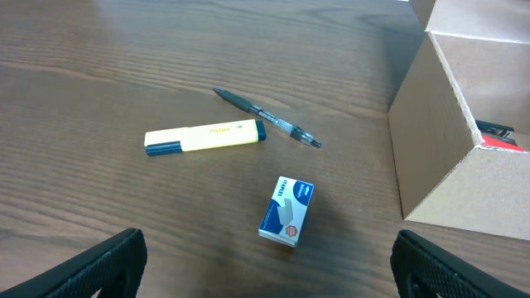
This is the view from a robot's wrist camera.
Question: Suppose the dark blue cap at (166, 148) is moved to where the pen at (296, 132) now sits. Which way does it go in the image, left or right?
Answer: Right

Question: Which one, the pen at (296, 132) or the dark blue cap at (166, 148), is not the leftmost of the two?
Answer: The pen

